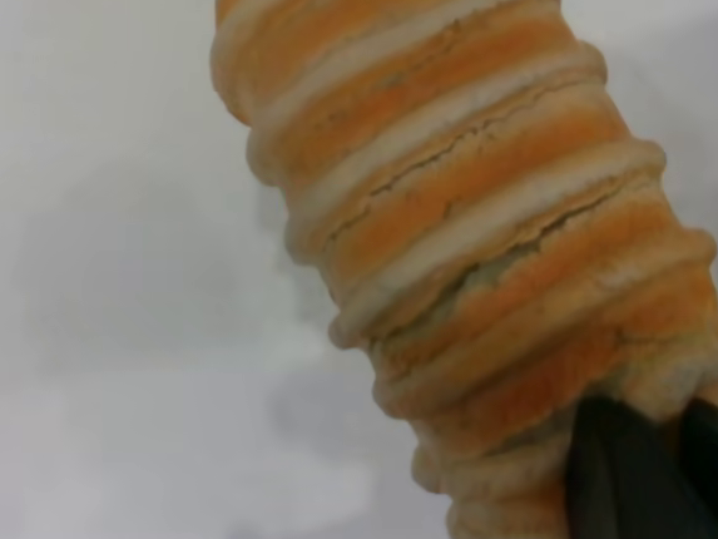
Tell me the distance from the viewpoint to the surface at 98,277. Measure in millimeters. It's 280 millimetres away.
What's the camera depth reading for the surface at 236,448, in millimeters? 265 millimetres or so.
In this picture, how far from the camera is the surface at 244,418, in millimeters? About 267 millimetres.
